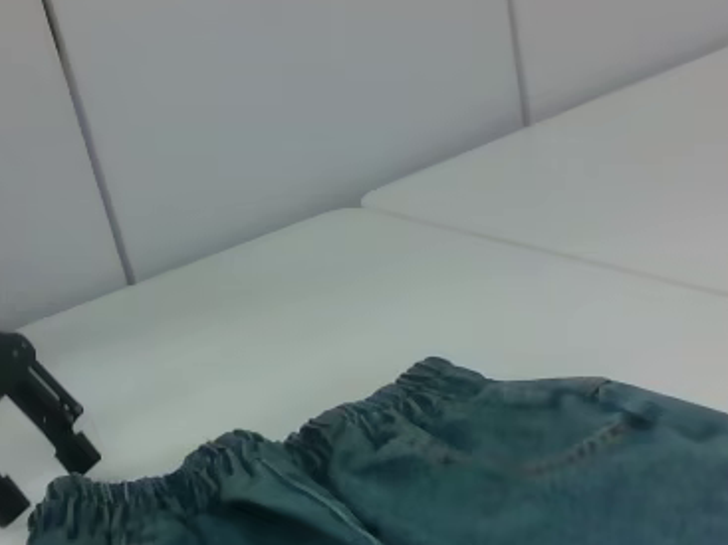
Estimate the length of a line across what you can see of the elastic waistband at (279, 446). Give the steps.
Physical size: about 24.7 cm
Edges: (30, 527), (489, 379)
Size in the image = sqrt((489 - 30)^2 + (527 - 379)^2) = 482 px
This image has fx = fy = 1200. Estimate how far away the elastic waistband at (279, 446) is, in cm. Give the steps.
Depth = focal length * physical size / size in the image = 1200 * 24.7 / 482 = 61.5 cm
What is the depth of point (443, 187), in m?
0.978
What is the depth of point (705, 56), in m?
1.136
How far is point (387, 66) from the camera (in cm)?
101.1
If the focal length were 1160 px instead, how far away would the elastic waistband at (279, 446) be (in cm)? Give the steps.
Depth = focal length * physical size / size in the image = 1160 * 24.7 / 482 = 59.4 cm
